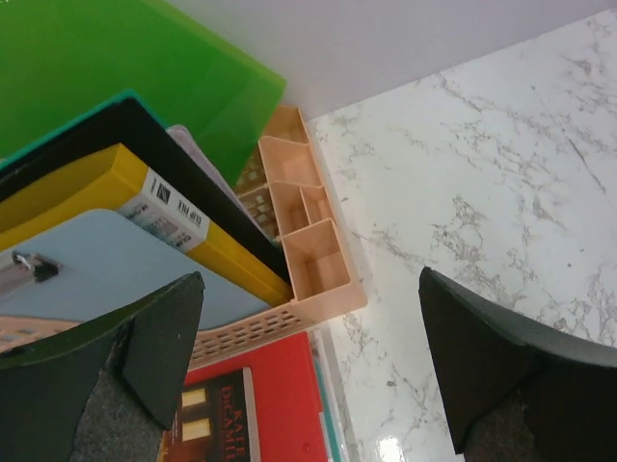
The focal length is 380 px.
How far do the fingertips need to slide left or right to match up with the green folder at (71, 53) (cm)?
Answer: Left 23.6 centimeters
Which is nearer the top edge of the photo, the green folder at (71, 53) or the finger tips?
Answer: The green folder at (71, 53)
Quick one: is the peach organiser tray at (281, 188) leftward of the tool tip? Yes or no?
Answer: Yes
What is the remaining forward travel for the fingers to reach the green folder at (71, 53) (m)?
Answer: 0.291 meters
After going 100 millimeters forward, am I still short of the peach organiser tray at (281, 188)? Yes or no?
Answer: Yes
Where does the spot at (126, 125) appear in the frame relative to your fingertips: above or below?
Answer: Above
